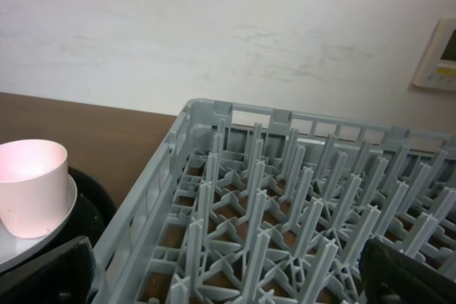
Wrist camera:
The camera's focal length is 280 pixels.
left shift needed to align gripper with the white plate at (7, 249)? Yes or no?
yes
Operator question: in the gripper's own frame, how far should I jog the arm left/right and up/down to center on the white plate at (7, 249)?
left: 21.8 centimeters, down: 13.2 centimeters
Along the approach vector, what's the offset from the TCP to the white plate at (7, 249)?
13.4 centimeters
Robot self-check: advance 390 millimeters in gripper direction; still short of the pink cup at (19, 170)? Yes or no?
no
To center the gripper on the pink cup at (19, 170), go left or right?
left
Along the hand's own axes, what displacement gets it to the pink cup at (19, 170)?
left: 21.6 centimeters, down: 6.6 centimeters, forward: 17.9 centimeters
